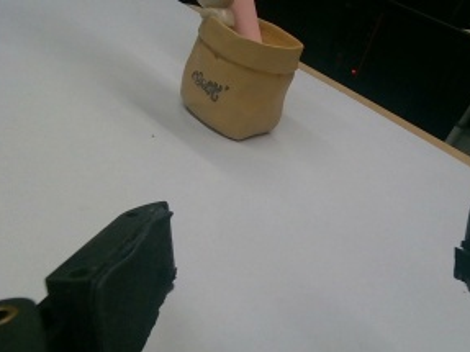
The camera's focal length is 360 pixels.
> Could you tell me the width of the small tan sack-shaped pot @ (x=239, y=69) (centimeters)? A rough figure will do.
8cm
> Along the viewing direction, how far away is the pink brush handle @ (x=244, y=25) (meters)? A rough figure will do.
0.26m
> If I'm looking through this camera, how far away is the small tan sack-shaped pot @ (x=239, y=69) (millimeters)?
248mm
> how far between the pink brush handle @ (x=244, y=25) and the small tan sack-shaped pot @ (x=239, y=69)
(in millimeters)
41mm
